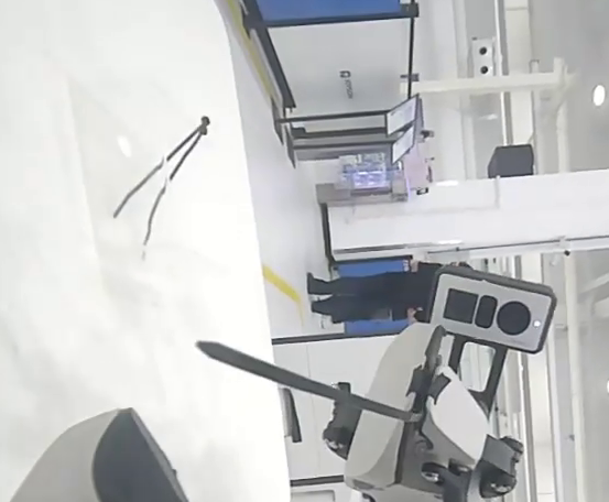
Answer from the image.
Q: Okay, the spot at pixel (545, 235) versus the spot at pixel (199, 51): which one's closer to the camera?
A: The spot at pixel (199, 51) is closest.
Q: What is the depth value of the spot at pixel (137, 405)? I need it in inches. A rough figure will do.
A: Depth: 12 inches.
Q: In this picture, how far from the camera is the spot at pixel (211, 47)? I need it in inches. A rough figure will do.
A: The camera is 24 inches from the spot at pixel (211, 47).
